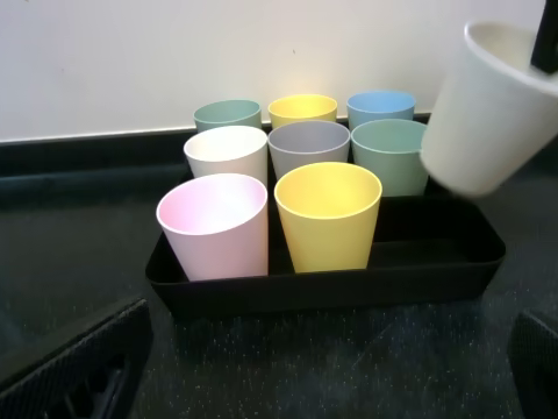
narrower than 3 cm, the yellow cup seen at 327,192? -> Nope
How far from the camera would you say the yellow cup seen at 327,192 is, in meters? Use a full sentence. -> The range from the camera to the yellow cup seen at 327,192 is 0.328 m.
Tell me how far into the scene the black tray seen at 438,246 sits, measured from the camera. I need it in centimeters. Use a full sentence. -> In camera coordinates, the black tray seen at 438,246 has a depth of 35.7 cm.
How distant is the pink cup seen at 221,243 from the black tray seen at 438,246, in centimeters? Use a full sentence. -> Between the black tray seen at 438,246 and the pink cup seen at 221,243, the distance is 21.0 cm.
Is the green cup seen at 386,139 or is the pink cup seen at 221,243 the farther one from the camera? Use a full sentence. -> Measured from the camera, the farther of the green cup seen at 386,139 and the pink cup seen at 221,243 is the green cup.
